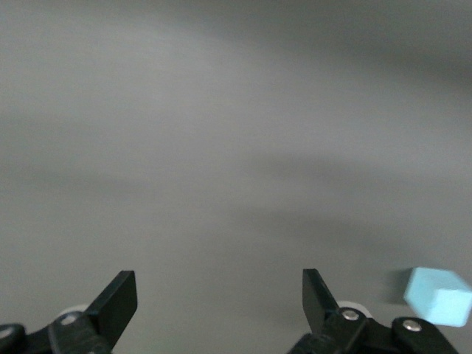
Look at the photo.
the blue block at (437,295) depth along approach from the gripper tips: 25cm.
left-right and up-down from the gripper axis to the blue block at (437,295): Right: 31cm, down: 13cm.
